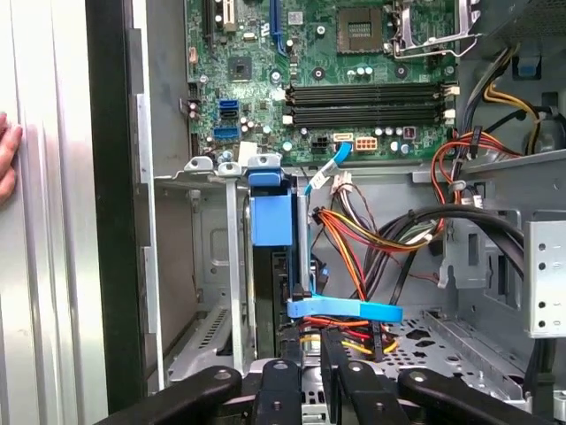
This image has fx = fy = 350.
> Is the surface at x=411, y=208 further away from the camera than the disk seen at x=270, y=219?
Yes
